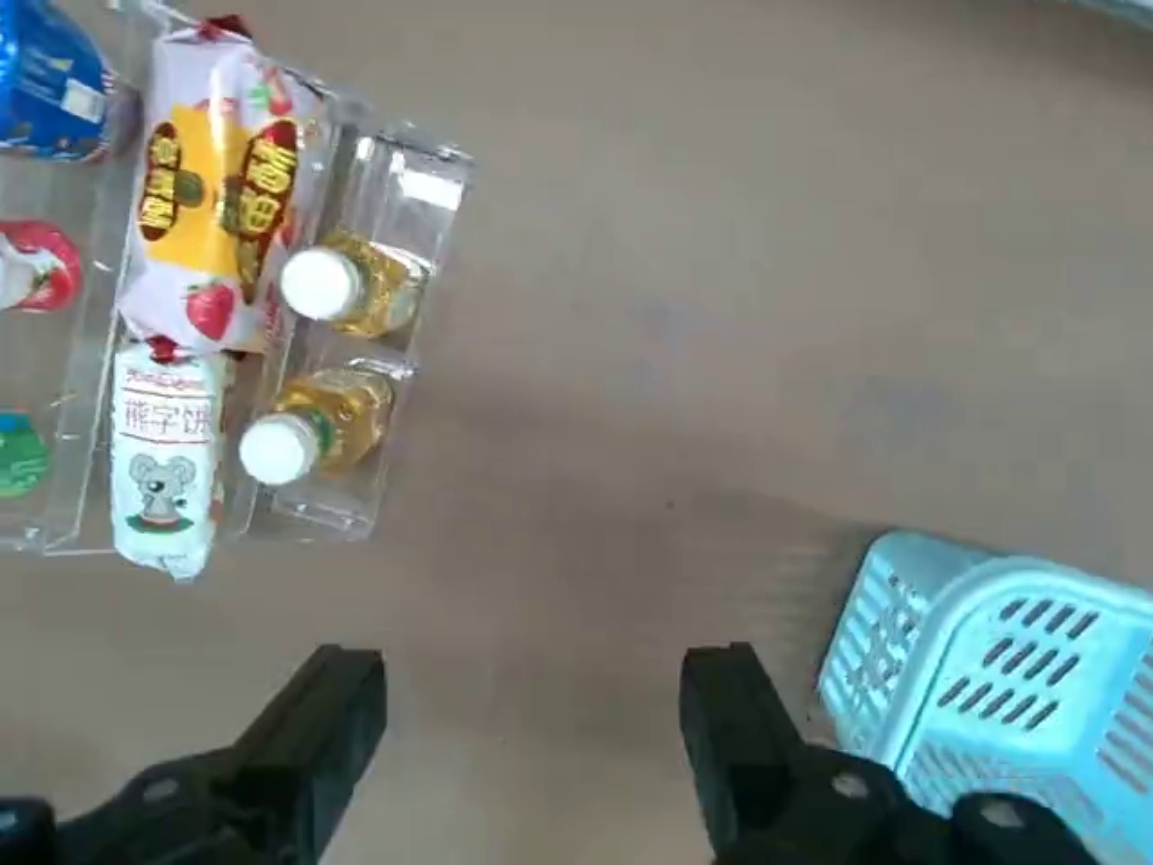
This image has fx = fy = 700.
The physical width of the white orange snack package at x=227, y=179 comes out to 99 mm.
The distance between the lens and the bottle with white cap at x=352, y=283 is 394 mm.
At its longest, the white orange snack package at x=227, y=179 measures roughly 163 mm.
